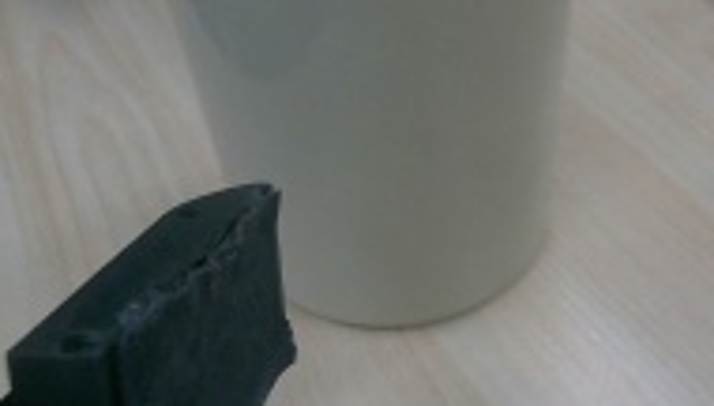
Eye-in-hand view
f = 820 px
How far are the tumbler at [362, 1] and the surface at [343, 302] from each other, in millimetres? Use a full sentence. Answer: The straight-line distance between the tumbler at [362, 1] and the surface at [343, 302] is 76 mm.
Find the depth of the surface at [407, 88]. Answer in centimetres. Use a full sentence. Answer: The surface at [407, 88] has a depth from the camera of 14.1 cm.
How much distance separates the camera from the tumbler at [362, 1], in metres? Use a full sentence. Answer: The tumbler at [362, 1] appears at a camera distance of 0.129 m.
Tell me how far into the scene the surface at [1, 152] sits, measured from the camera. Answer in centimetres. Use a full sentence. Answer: The surface at [1, 152] appears at a camera distance of 24.6 cm.
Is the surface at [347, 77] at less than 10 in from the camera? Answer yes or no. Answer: yes
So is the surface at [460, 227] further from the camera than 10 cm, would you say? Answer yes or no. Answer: yes
